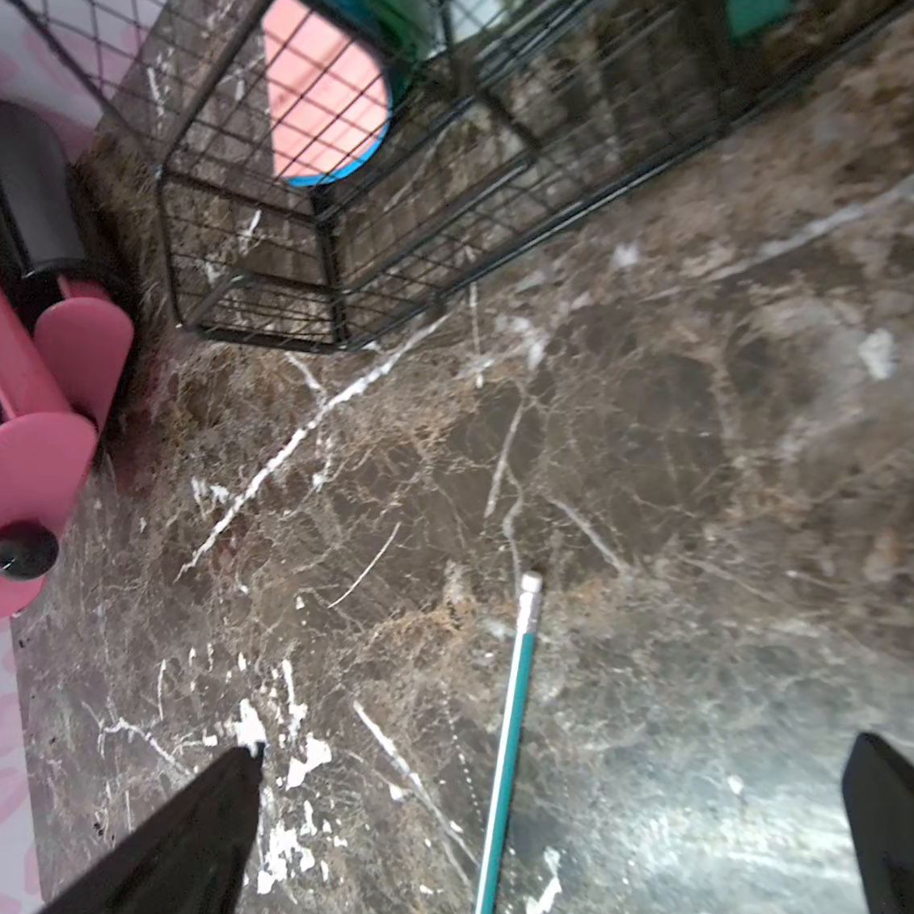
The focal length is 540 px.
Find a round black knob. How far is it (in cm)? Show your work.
Position in the image: (25, 549)
Edges: (23, 521), (23, 580)
Apparent size = 580 - 521 = 59 px
True size: about 3.1 cm
Distance = focal length * true size / apparent size = 540 * 3.1 / 59 = 28.4 cm
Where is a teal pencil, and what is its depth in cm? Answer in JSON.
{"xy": [532, 583], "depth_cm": 19.4}
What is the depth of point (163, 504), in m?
0.37
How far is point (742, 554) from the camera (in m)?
0.16
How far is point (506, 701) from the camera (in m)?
0.20
